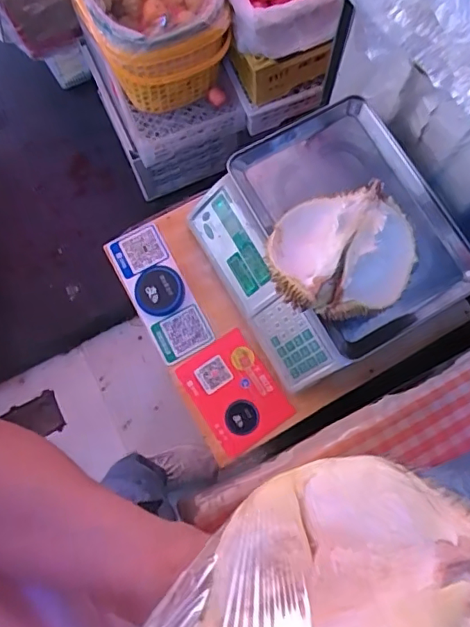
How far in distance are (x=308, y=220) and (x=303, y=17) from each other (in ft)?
2.048

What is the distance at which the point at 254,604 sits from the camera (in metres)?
0.276

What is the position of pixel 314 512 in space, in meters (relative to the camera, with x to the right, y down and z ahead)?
(0.042, 0.103, 0.281)

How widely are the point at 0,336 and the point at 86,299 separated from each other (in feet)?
0.855

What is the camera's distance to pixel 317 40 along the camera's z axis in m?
1.080

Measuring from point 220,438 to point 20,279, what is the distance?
90.2 centimetres

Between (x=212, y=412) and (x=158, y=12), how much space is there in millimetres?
891

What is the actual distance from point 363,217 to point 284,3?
0.631 metres

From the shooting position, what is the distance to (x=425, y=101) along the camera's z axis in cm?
68.3

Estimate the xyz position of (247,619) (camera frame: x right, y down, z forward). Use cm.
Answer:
(0.6, 15.3, 27.5)

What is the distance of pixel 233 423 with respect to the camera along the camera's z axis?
803 millimetres

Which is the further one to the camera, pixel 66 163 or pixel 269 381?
pixel 66 163

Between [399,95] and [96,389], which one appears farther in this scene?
[96,389]

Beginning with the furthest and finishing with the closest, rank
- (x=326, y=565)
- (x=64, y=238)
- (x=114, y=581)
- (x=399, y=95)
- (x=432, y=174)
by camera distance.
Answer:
1. (x=64, y=238)
2. (x=432, y=174)
3. (x=399, y=95)
4. (x=114, y=581)
5. (x=326, y=565)

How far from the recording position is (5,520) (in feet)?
1.164

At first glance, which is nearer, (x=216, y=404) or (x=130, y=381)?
(x=216, y=404)

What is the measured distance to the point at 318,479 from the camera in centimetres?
29.0

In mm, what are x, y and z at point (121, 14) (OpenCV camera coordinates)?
(-252, -665, 1115)

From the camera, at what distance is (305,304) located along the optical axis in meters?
0.615

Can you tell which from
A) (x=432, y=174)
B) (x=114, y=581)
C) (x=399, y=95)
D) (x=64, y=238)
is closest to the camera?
(x=114, y=581)

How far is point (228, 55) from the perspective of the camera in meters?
1.115

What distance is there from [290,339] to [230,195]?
0.752 feet

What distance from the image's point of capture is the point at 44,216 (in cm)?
144.8
